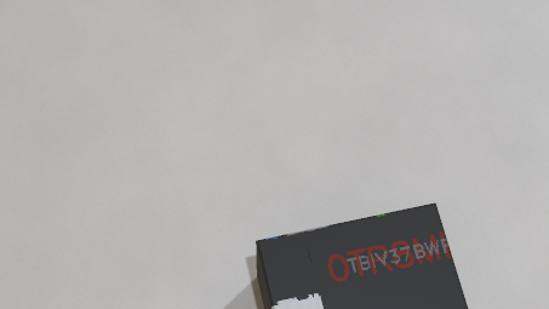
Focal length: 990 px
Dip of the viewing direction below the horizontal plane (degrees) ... 68
